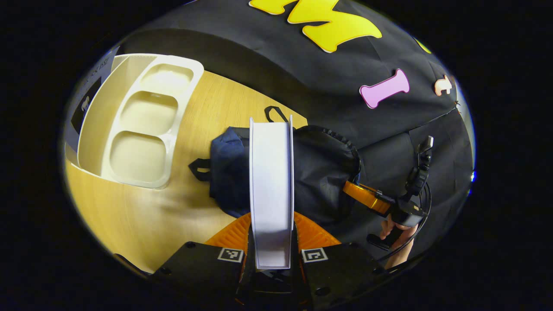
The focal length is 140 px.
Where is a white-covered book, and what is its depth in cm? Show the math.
Pixel: (271, 185)
Edge pixels: (249, 195), (293, 195)
Apparent size = 293 − 249 = 44 px
Real size ≈ 3.8 cm
Depth = focal length × real size ÷ apparent size = 140 × 3.8 ÷ 44 = 12.1 cm
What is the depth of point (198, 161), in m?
0.30
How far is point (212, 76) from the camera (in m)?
0.37
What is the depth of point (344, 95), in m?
0.48
